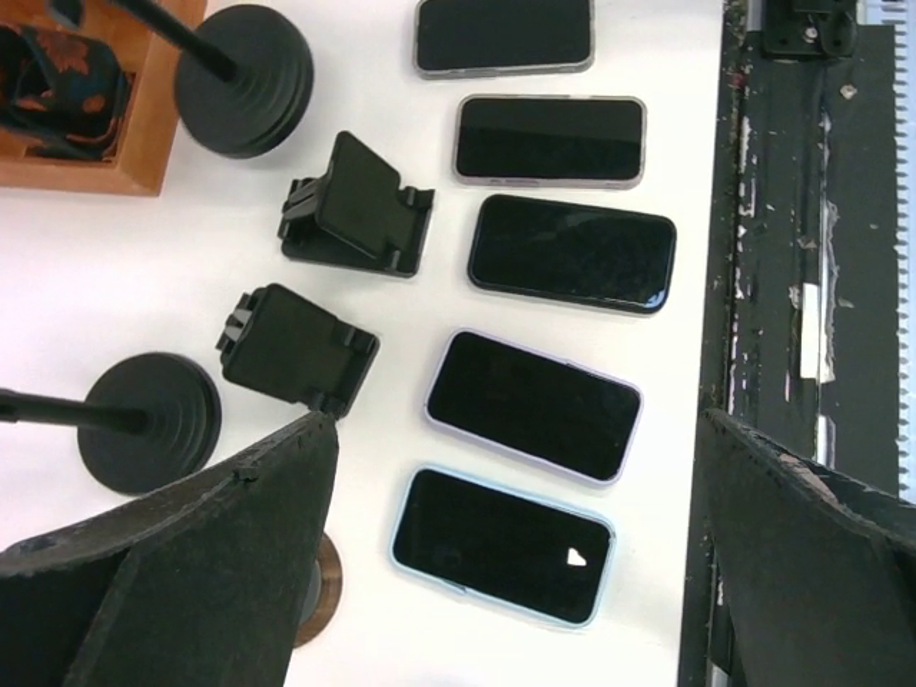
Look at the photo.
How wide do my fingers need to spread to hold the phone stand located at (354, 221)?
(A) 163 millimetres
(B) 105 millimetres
B
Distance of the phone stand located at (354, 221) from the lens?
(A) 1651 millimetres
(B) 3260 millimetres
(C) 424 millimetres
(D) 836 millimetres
C
